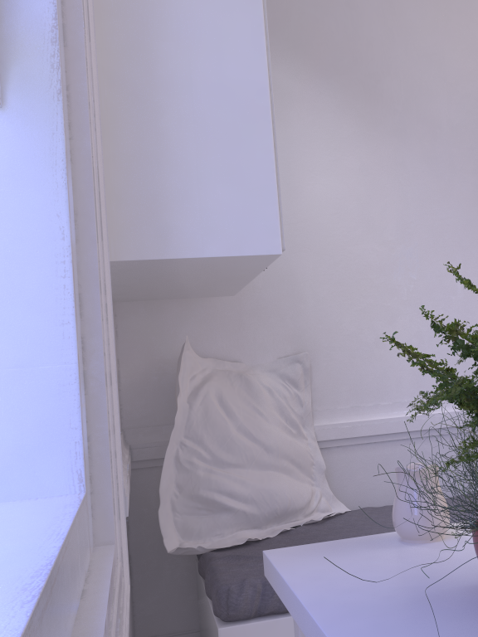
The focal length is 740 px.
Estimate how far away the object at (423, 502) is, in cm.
149.1
